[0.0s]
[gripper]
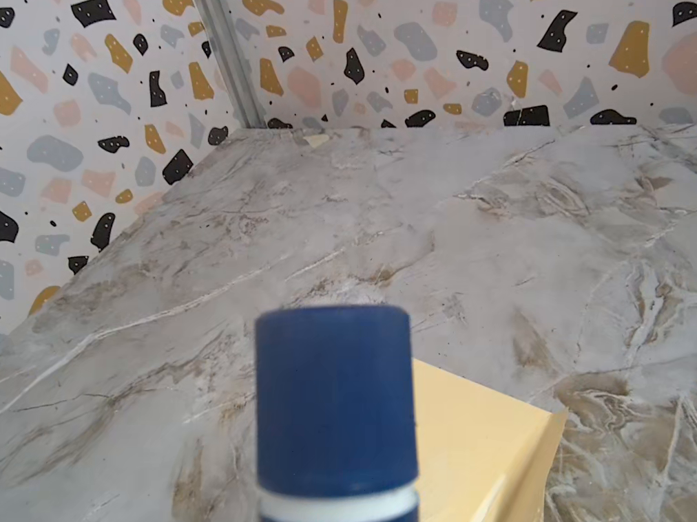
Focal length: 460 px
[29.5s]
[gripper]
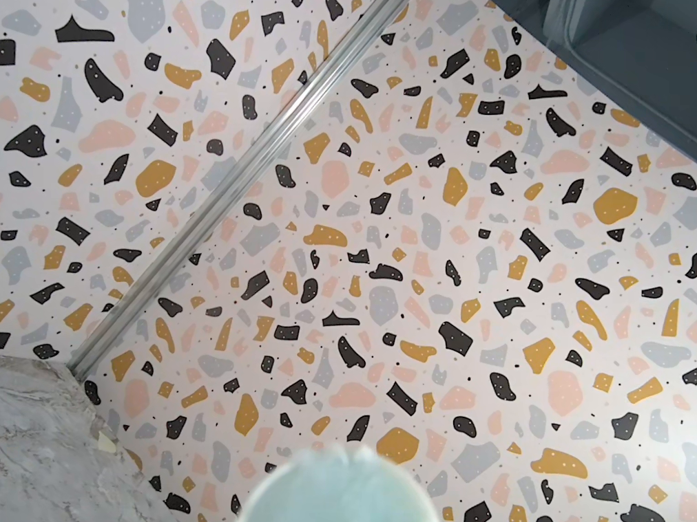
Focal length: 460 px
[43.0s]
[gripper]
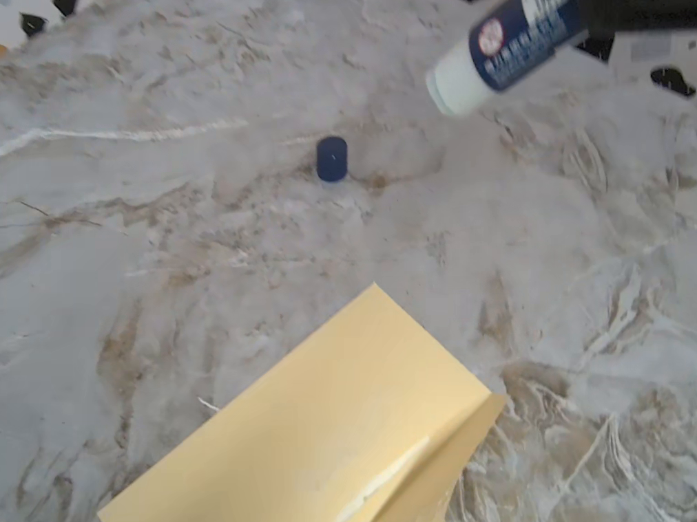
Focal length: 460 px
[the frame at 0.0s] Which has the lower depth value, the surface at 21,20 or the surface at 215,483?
The surface at 215,483
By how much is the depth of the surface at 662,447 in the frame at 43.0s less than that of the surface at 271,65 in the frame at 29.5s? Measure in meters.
0.495 m
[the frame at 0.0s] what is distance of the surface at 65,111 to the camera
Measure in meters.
Approximately 0.568 m
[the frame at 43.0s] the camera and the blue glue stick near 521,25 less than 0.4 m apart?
Yes
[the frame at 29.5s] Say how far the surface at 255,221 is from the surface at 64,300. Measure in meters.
Approximately 0.324 m
